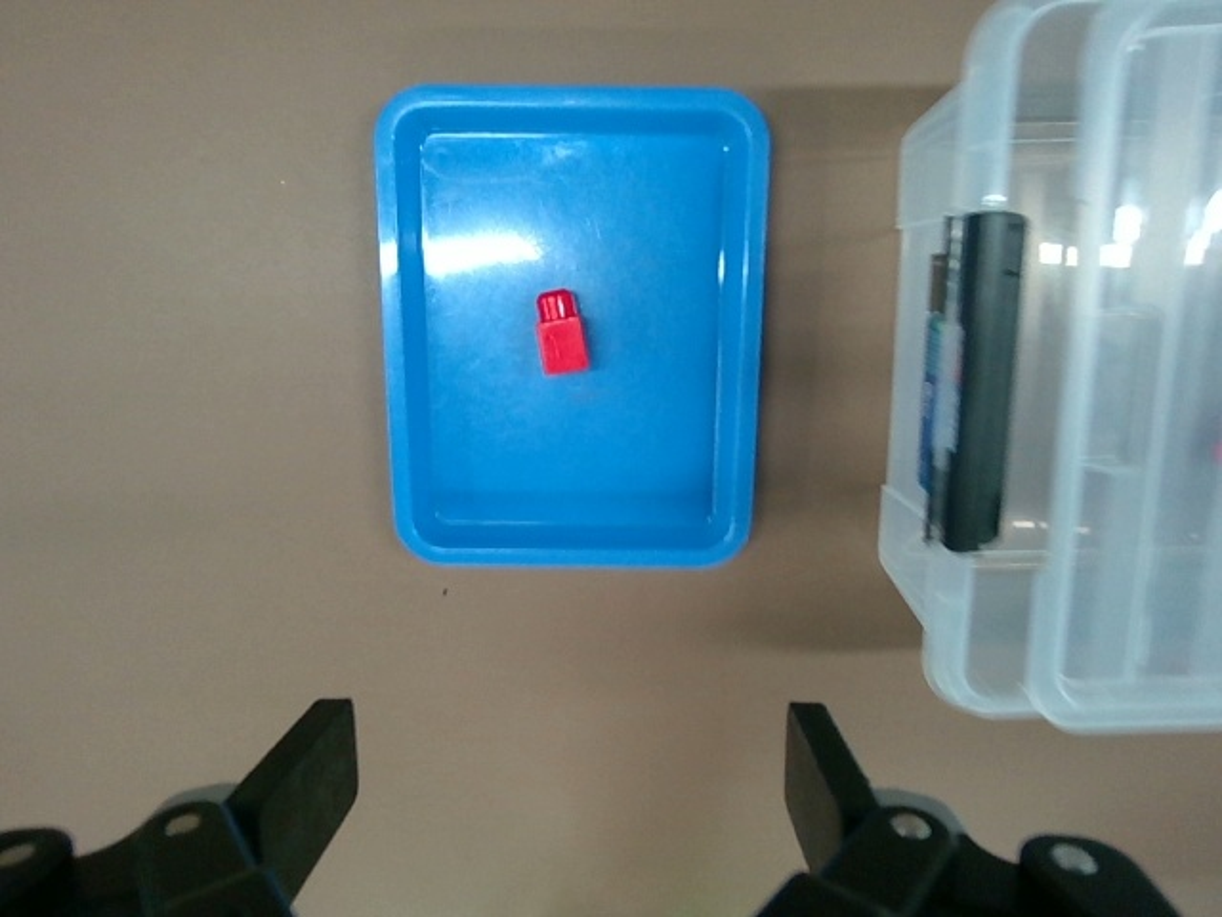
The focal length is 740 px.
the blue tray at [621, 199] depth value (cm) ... 52.5
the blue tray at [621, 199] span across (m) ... 0.264
